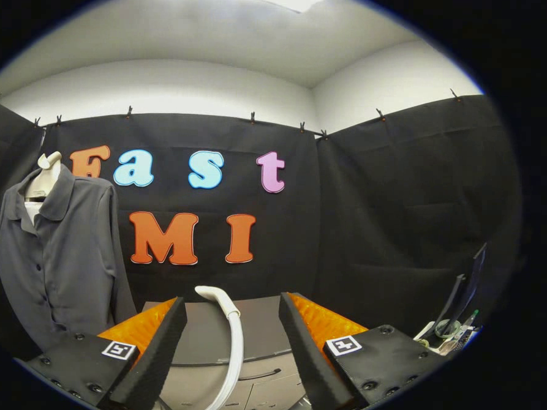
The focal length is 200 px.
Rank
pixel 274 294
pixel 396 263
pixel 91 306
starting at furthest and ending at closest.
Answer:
pixel 274 294, pixel 396 263, pixel 91 306

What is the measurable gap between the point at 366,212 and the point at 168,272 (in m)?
1.17

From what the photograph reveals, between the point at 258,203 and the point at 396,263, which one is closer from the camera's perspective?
the point at 396,263

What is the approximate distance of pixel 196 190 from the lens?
1029 mm

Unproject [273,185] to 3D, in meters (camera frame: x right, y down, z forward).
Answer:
(0.002, -0.140, 1.216)

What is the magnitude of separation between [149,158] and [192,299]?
0.98 m

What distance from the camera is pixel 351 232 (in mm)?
1109

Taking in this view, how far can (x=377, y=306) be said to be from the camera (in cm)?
81.3

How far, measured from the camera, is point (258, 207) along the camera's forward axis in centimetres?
116.6

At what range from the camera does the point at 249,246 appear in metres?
1.12

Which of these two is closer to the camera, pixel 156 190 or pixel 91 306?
pixel 91 306

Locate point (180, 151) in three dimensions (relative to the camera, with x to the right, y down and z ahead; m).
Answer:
(-0.521, -0.364, 1.007)

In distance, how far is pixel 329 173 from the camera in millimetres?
1315

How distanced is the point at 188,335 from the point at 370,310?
963 mm

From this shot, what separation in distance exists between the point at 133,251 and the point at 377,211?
135.8 centimetres

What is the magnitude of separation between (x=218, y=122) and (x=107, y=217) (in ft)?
3.40

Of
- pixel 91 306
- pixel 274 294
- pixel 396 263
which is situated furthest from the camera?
pixel 274 294

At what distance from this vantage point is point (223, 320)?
0.41m

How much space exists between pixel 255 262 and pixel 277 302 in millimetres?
612

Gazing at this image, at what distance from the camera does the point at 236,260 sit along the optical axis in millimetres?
1087

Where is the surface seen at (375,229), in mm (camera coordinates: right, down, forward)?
(568, 145, 965)

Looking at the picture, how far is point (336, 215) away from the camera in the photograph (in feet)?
4.03
